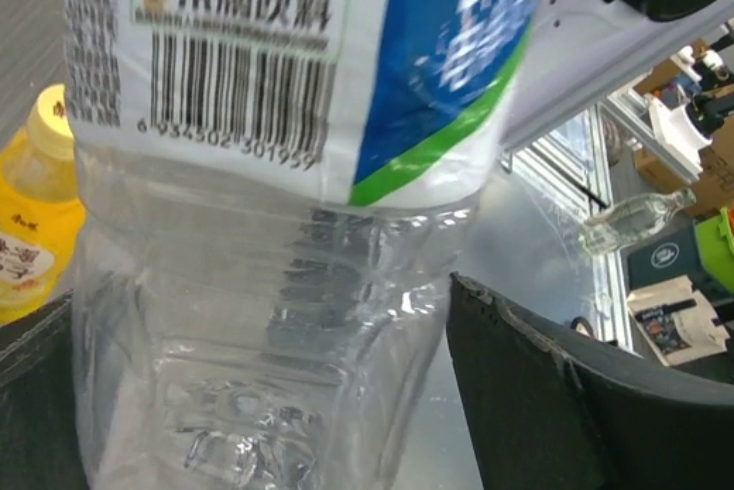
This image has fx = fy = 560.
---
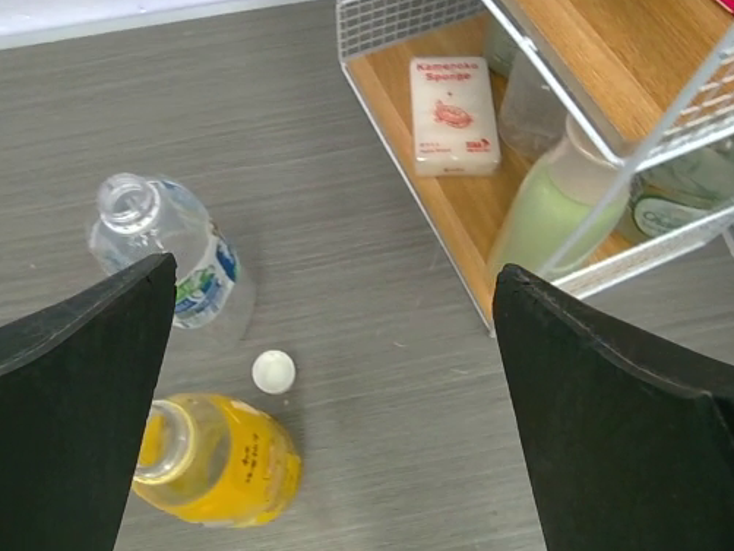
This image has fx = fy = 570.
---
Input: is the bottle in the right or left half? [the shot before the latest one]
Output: Right
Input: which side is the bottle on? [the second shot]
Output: Left
